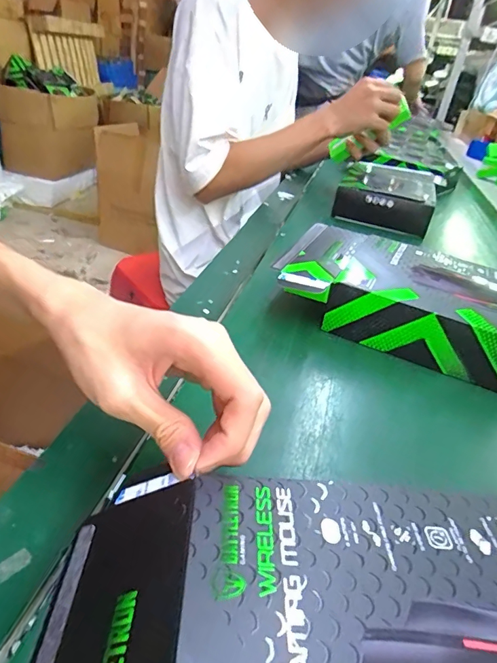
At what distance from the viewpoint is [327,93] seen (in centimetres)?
178.5

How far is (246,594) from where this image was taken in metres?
0.16

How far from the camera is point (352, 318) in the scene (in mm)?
409

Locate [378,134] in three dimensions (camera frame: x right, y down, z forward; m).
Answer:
(0.230, -0.347, 0.781)

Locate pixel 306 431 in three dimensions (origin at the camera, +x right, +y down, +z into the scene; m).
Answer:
(0.041, 0.071, 0.315)

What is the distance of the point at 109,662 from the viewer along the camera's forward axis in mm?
155

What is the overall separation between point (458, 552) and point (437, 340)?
0.23 m

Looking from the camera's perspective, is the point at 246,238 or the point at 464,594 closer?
the point at 464,594

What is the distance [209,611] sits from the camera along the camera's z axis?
0.505 ft

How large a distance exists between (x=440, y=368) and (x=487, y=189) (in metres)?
1.00

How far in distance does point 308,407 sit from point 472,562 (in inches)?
6.54

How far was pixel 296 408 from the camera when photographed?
1.098 feet

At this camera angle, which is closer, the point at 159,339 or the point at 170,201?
the point at 159,339

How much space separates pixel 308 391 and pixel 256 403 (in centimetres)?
14.9

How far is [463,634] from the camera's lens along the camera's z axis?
0.16m

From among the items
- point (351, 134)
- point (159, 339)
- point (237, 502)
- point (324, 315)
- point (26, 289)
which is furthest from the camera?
point (351, 134)

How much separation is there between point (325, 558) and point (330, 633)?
0.089 feet

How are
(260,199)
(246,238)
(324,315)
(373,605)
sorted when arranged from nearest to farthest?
(373,605) → (324,315) → (246,238) → (260,199)

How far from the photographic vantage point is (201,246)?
2.836 feet

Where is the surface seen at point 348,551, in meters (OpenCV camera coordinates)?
(0.040, 0.089, 0.178)

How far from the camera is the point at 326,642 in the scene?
0.15 m

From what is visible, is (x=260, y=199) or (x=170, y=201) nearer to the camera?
(x=170, y=201)

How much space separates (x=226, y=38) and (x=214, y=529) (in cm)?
75.0
